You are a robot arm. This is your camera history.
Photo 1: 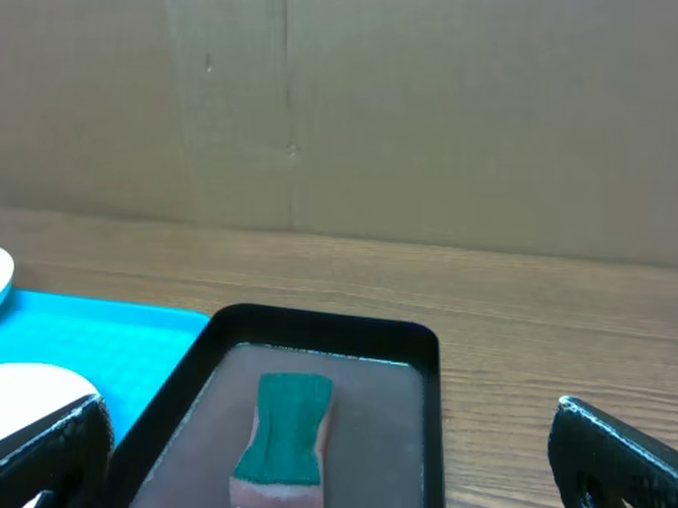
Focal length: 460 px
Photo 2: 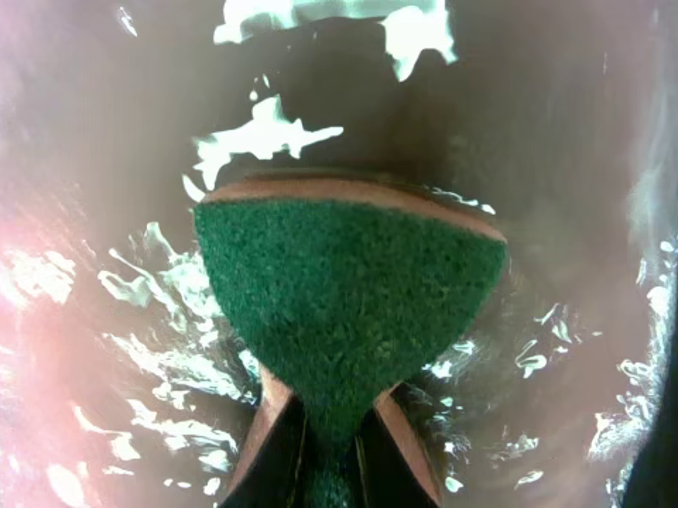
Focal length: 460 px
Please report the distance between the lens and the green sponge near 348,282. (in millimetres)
about 75 millimeters
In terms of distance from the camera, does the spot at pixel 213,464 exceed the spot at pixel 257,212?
yes
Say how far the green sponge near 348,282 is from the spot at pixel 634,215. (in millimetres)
about 68 millimeters
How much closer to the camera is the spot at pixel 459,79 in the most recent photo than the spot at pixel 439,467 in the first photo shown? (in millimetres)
178 millimeters
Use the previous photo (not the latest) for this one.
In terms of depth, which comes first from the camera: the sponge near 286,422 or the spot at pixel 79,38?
the sponge near 286,422
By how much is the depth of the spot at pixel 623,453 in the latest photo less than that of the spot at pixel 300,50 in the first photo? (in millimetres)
423 millimeters
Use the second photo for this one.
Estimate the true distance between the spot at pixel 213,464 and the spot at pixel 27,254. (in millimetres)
about 71 millimeters
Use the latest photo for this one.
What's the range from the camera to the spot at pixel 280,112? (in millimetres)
about 95 millimeters
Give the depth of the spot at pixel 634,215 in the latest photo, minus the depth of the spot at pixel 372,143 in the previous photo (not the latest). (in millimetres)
-477 millimeters
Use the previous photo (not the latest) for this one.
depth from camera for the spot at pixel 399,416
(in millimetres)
about 338 millimeters
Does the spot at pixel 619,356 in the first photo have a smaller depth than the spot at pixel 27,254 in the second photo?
no
